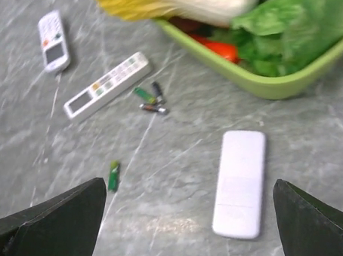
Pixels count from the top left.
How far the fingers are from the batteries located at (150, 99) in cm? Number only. 31.9
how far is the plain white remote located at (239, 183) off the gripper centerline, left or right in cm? right 5.4
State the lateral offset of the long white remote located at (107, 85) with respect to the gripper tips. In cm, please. left 13.8
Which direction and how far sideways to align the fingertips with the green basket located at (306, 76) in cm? right 12.3
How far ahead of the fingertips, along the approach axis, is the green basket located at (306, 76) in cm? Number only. 19.2
